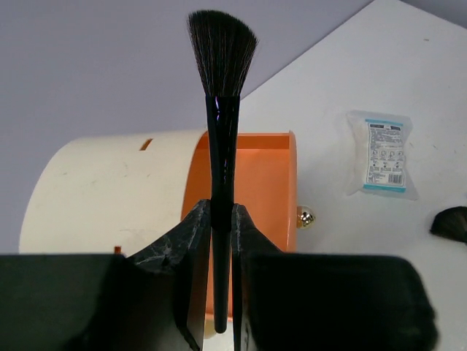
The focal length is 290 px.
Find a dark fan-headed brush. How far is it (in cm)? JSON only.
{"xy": [449, 222], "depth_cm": 41.0}
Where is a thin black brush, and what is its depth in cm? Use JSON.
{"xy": [224, 43], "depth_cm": 10.1}
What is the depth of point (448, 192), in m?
0.44
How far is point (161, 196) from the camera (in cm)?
24.3
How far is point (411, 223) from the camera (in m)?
0.43
